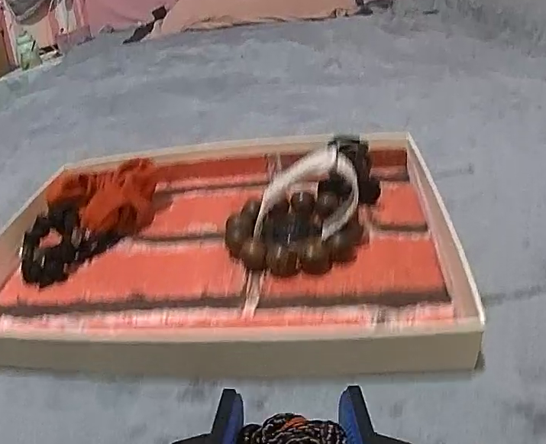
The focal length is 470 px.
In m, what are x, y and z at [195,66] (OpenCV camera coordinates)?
(-0.152, -0.308, 0.890)

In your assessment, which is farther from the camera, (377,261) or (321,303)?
(377,261)

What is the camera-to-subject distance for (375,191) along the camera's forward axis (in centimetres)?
35.3

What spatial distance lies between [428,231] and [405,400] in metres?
0.15

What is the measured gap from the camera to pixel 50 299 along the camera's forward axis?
0.30m

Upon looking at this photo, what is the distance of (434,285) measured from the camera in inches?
10.70

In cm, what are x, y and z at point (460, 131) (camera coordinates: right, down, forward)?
(20.6, -10.5, 49.1)

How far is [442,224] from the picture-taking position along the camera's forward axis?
0.938ft

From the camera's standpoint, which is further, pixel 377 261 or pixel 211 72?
pixel 211 72

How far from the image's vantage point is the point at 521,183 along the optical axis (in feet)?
1.24

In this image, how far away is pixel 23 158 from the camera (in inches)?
23.51

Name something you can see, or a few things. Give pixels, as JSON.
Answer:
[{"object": "wooden bead bracelet", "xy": [299, 236]}]

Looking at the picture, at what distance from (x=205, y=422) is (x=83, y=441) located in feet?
0.21

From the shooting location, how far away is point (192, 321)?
27.0 centimetres

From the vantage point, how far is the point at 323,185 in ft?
1.15

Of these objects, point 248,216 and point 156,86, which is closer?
point 248,216

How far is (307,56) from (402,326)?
0.74 m

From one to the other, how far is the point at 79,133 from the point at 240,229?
0.44 m
